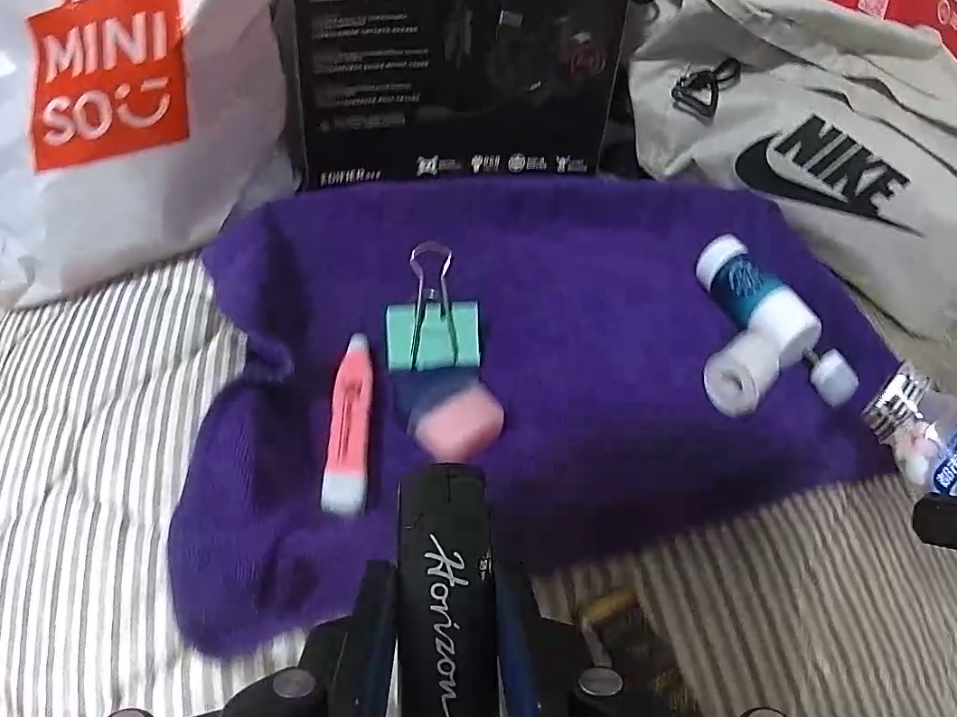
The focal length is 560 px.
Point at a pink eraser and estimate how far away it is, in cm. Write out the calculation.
Position in the image: (458, 423)
Edges: (427, 453), (495, 400)
Apparent size = √((495 - 427)² + (453 - 400)²) = 86 px
True size ≈ 3.5 cm
Depth = focal length × true size / apparent size = 560 × 3.5 / 86 = 22.8 cm
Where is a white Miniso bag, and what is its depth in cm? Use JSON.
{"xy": [91, 61], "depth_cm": 17.5}
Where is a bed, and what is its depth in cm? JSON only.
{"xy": [27, 531], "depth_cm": 19.8}
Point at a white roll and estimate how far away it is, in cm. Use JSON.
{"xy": [736, 372], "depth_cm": 22.8}
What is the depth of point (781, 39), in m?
0.24
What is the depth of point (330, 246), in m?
0.28
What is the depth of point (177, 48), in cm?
18.8
